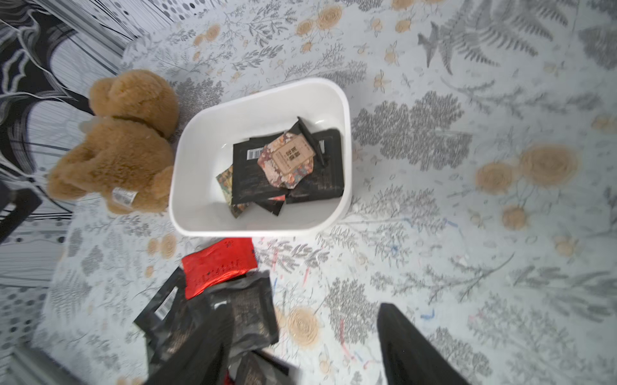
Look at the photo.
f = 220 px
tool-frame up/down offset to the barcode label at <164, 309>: Down 0.169 m.
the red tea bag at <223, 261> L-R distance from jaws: Left 0.110 m.
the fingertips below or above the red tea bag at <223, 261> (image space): Below.
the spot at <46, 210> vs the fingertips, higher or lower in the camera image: Higher.
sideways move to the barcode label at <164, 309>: Left 0.190 m.
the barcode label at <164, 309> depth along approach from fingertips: 0.127 m.
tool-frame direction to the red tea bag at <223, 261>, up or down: Down.
